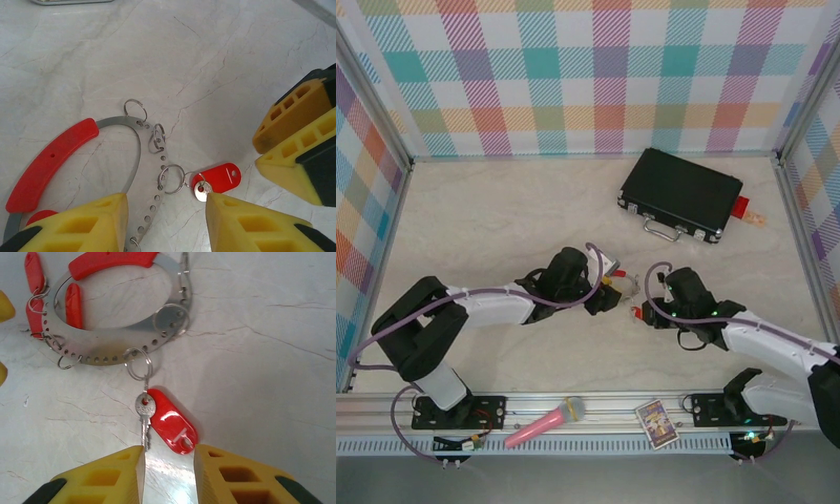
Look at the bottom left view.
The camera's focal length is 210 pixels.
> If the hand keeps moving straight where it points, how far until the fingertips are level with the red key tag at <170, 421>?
1.5 in from the fingertips.
